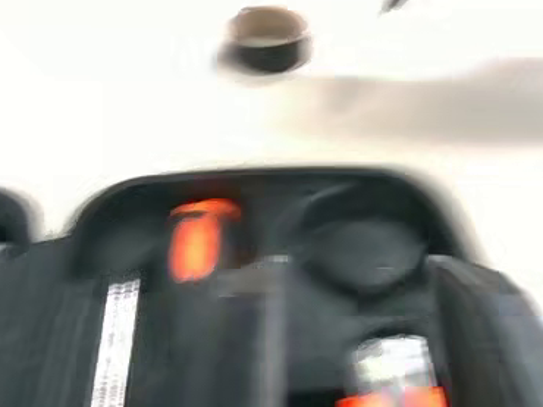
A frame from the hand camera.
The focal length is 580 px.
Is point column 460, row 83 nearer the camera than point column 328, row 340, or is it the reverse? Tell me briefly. Point column 328, row 340, by the look of it.
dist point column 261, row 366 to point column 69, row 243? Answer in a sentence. I'd say 15.0 centimeters.
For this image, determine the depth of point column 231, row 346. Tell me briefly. 6.8 centimeters, roughly.
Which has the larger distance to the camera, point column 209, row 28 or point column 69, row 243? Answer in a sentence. Point column 209, row 28 is further away.
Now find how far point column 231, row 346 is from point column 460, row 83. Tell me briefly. About 27.6 centimeters apart.
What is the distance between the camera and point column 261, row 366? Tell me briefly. Looks like 6.6 centimeters.
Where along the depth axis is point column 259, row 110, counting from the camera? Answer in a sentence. Point column 259, row 110 sits about 29.8 centimeters away.
